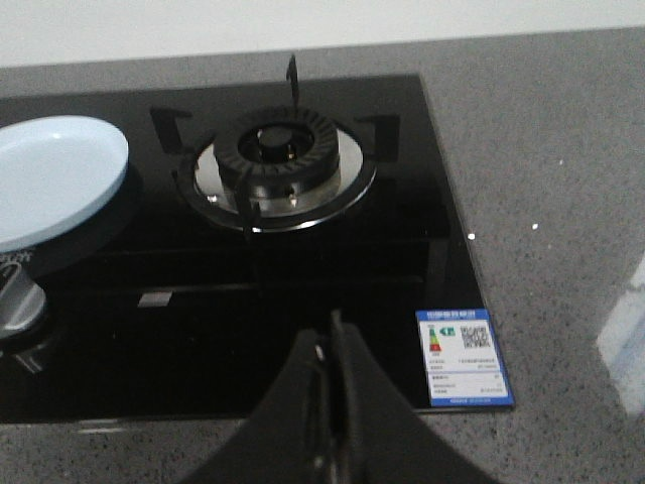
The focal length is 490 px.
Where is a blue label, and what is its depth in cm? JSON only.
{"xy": [464, 356], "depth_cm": 30.7}
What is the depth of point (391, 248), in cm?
37.6
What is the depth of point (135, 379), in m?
0.314
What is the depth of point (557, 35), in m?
0.627
